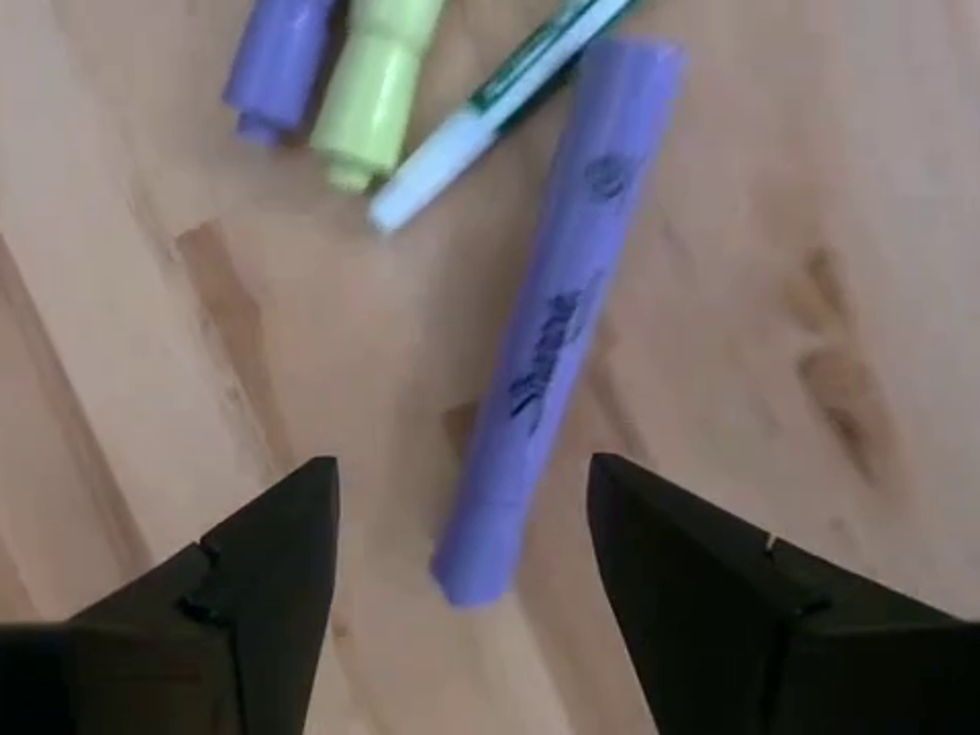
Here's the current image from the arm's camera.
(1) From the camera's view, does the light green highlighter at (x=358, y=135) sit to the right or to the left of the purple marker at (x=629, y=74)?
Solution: Left
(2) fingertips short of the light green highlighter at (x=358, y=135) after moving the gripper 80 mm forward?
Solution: No
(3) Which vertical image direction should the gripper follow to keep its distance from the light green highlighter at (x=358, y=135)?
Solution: Down
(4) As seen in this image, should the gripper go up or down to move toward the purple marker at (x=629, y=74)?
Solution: Up
